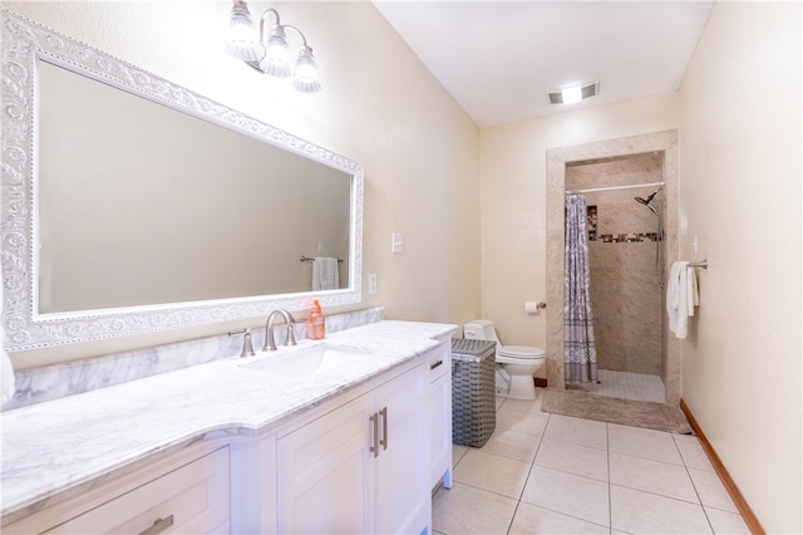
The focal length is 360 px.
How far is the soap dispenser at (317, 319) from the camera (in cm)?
150.6
